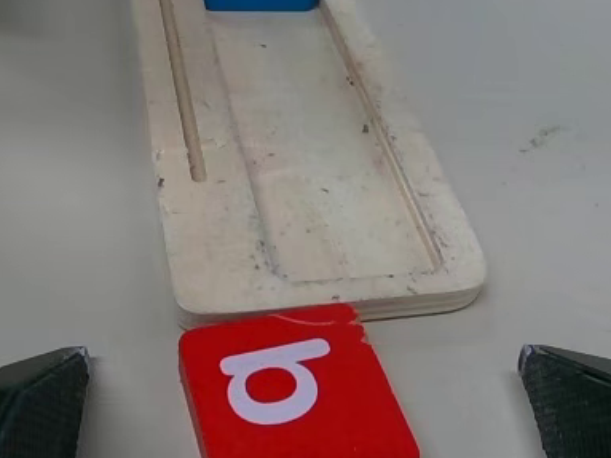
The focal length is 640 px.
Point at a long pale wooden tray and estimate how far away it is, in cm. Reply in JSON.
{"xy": [305, 195], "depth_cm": 12.6}
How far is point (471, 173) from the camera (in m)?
0.14
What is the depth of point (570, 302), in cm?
12.3
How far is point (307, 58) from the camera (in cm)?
15.5
